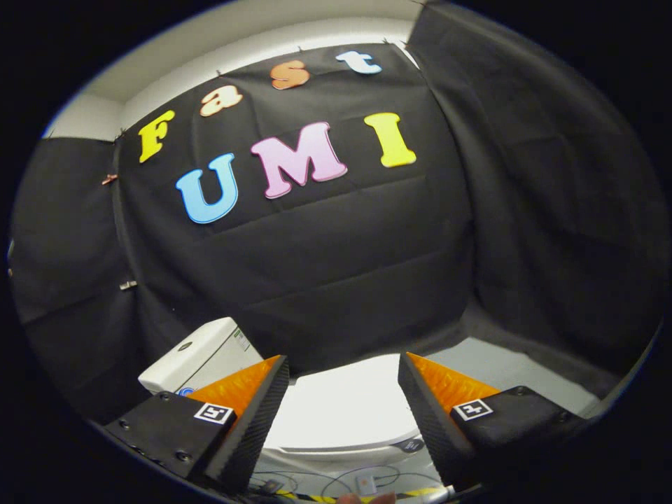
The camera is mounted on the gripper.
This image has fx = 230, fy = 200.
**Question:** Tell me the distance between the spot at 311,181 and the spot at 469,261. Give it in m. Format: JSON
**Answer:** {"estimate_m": 0.836}

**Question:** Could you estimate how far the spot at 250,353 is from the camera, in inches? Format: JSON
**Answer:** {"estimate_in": 21.1}

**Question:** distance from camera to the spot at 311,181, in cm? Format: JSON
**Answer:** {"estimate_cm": 89.0}

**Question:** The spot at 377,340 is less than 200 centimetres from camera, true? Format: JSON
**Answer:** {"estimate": true}

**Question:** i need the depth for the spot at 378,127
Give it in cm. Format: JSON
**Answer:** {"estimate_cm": 86.0}

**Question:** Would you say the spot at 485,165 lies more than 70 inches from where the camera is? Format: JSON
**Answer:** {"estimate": false}

